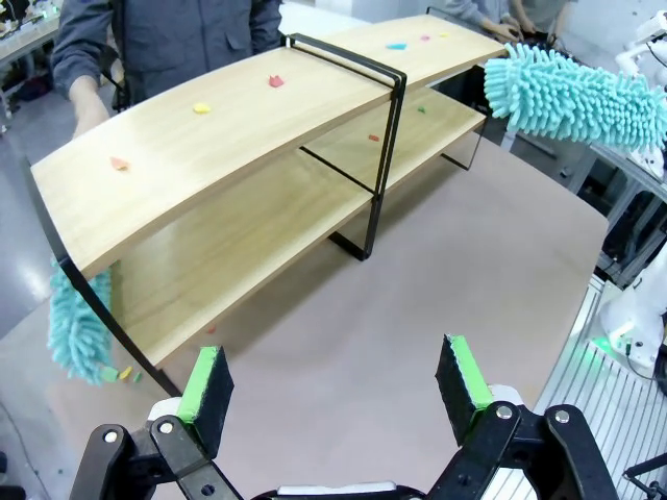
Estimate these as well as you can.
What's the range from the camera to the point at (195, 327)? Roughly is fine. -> Approximately 42 cm
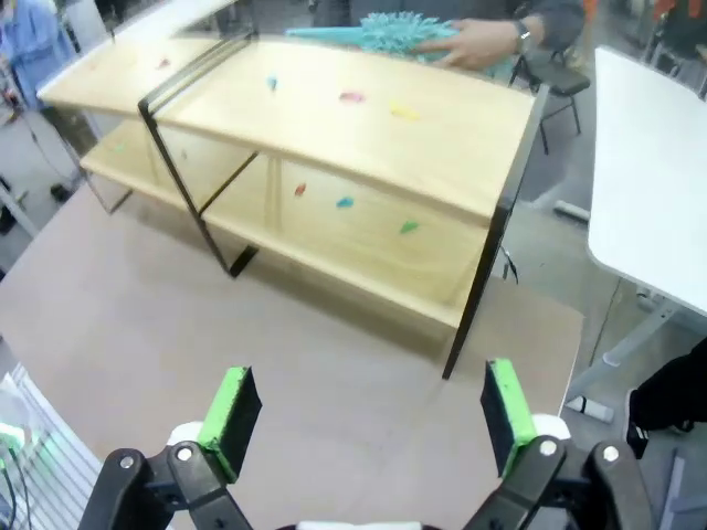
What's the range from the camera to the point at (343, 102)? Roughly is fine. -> Approximately 38 cm
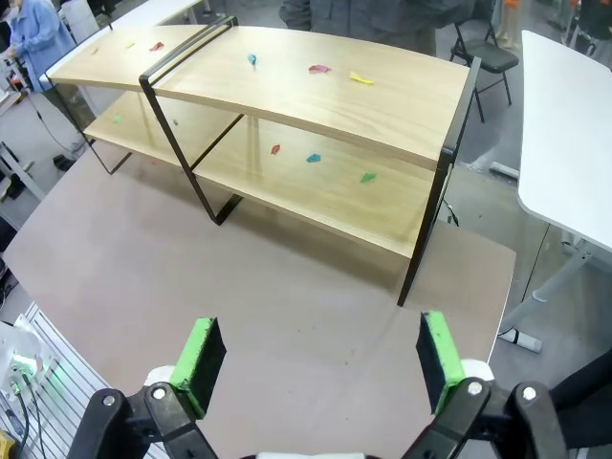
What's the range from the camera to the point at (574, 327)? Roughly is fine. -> Approximately 130 cm
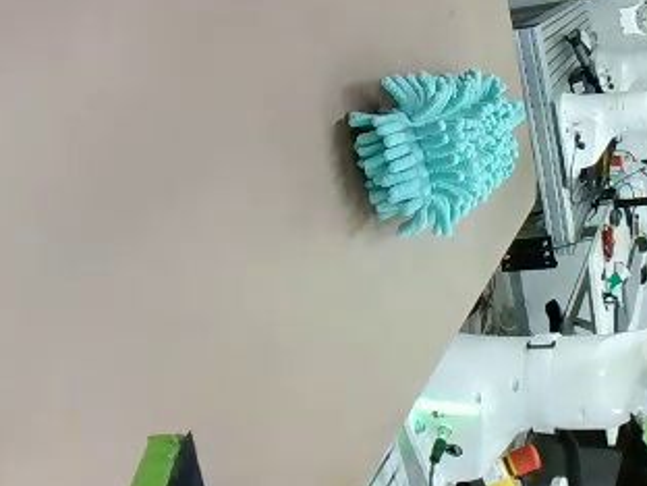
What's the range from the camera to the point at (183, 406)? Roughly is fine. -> Approximately 33 cm
